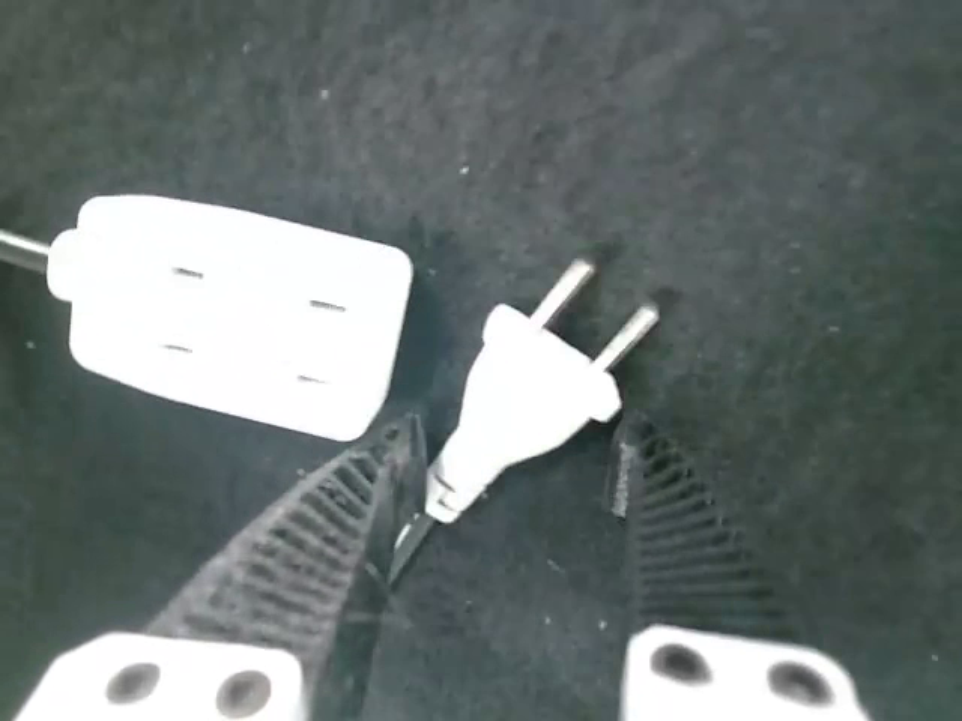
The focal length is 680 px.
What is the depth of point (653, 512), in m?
0.100
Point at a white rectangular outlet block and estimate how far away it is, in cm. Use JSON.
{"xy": [233, 314], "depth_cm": 10.5}
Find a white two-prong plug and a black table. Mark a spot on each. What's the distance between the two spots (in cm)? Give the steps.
White two-prong plug: pixel (526, 394), depth: about 11.4 cm
Black table: pixel (782, 135), depth: about 11.1 cm
Gap in the image plane: about 5.9 cm
Depth gap = 11.4 - 11.1 = 0.3 cm
Total distance = sqrt(gap in the image plane^2 + depth gap^2) = sqrt(5.9^2 + 0.3^2) = 5.9 cm
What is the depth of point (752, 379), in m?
0.119
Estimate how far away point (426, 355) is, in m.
0.123
